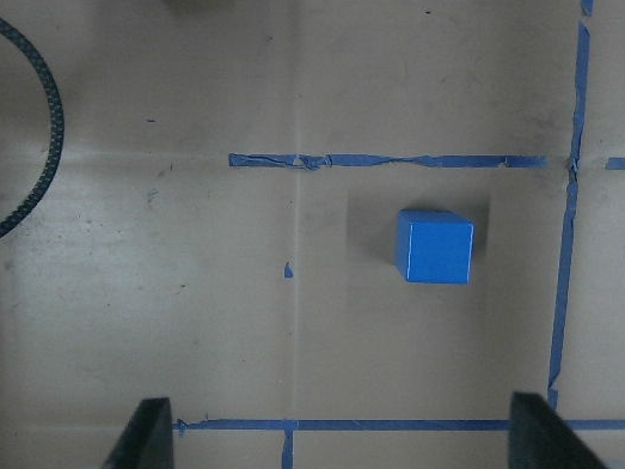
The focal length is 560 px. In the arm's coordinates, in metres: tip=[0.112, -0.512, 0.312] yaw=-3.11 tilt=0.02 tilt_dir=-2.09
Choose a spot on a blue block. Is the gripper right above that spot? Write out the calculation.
Blue block: pixel (433, 253)
Spot straight below the gripper: (308, 240)
Offset right in the picture ≈ 0.093 m
Offset up in the picture ≈ -0.004 m
Picture right, in the arm's axes = (cos(yaw), sin(yaw)) = (cos(-3.11), sin(-3.11)) = (-1.000, -0.032)
Picture up, in the arm's axes = (-sin(yaw), cos(yaw)) = (0.032, -1.000)
Move = offset right · picture right + offset up · picture up = 0.093 · (-1.000, -0.032) + (-0.004) · (0.032, -1.000) = (-0.093, 0.001) m
Goal = tip + move = (0.112, -0.512) + (-0.093, 0.001) = (0.019, -0.511) m
Length of the move = √((-0.093)² + 0.001²) = 0.093 m
Lined up (within 0.02 m)? 0.093 ≥ 0.02, so no
